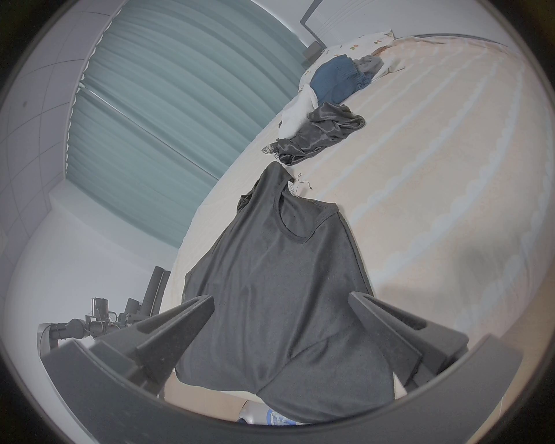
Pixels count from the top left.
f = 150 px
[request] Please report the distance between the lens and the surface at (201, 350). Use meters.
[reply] 0.242
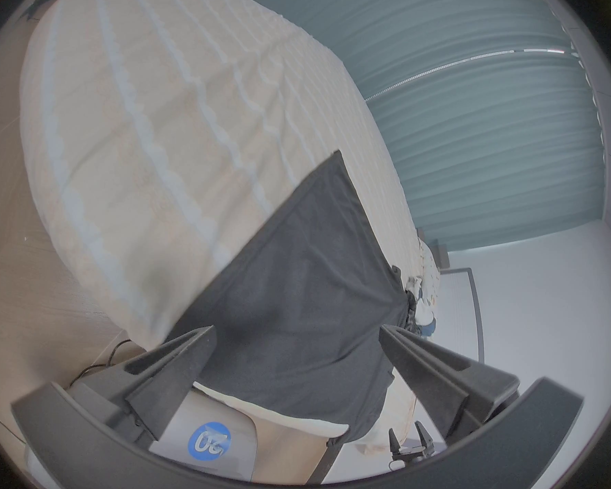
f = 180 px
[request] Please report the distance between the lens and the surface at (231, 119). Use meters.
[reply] 0.171
